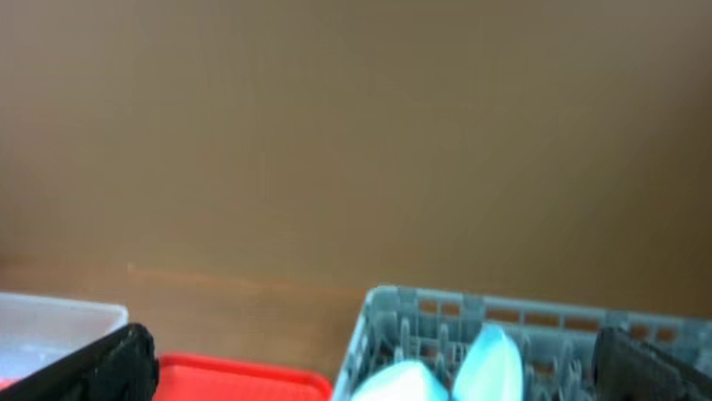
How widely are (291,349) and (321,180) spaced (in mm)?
263

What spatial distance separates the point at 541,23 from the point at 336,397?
0.510 m

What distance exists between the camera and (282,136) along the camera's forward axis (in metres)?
0.718

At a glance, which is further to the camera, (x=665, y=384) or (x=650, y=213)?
(x=650, y=213)

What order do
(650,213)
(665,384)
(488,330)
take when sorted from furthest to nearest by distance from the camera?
1. (650,213)
2. (488,330)
3. (665,384)

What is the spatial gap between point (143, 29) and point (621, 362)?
2.490ft

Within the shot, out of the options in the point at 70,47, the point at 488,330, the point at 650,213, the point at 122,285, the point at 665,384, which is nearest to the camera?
the point at 665,384

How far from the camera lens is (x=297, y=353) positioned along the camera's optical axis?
2.327ft

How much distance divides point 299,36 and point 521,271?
0.501m

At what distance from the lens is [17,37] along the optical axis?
0.739 m

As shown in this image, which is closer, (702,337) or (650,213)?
(702,337)

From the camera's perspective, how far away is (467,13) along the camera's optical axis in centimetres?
57.4

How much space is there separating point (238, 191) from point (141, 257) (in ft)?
0.921

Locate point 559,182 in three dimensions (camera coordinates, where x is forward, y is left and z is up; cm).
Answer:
(65.9, -29.8, 2.7)

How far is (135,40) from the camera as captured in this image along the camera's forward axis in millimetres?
696

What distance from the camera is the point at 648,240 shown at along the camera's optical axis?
672mm

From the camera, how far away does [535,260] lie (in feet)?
2.390

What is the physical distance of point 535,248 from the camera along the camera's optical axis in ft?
2.358

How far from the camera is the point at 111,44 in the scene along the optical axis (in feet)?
2.326

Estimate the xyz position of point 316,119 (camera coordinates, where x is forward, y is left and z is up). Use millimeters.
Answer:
(692, 58, 122)

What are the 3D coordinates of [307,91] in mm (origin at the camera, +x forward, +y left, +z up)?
(674, 71, 161)

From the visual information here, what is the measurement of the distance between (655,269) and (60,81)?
3.275 ft
